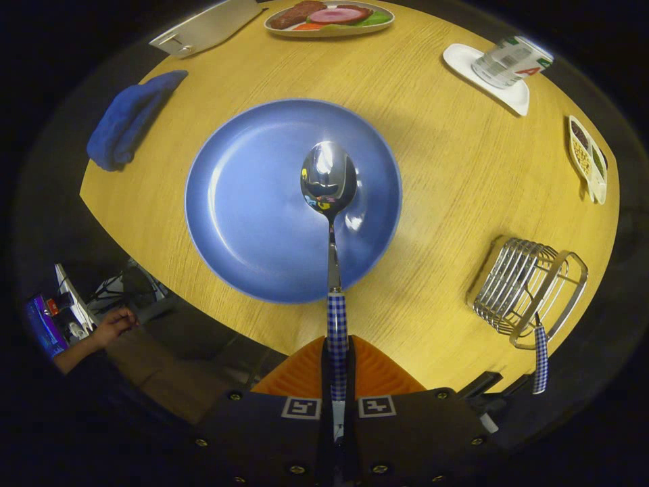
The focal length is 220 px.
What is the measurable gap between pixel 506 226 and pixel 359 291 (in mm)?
193

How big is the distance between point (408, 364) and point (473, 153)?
1.003 feet

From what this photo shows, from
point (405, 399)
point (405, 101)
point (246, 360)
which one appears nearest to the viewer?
point (405, 399)

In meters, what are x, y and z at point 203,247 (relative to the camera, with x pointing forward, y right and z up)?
(0.200, -0.122, -0.003)

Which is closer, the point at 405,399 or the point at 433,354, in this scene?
the point at 405,399

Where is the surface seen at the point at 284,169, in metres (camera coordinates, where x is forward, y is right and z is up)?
(0.202, -0.040, 0.082)

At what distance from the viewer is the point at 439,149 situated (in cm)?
18.8

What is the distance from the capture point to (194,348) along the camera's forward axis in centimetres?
30.2

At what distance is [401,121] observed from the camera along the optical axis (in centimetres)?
18.7

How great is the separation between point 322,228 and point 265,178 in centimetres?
8.1

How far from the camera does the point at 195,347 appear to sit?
1.004 feet

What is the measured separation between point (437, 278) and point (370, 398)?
18.5 centimetres

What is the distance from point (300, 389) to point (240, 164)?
0.220 meters

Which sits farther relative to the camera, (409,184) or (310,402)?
(409,184)

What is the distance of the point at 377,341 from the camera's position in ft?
0.760

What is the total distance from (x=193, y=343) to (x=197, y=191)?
0.314 meters

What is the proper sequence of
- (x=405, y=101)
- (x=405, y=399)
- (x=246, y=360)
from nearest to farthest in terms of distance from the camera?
1. (x=405, y=399)
2. (x=405, y=101)
3. (x=246, y=360)

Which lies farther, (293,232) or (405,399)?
(293,232)

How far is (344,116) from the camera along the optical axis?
0.565 feet

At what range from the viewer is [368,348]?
113mm

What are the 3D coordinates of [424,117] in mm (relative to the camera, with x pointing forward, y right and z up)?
(182, 102, 157)

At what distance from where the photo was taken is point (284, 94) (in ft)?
0.638

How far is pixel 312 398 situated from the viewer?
68 millimetres
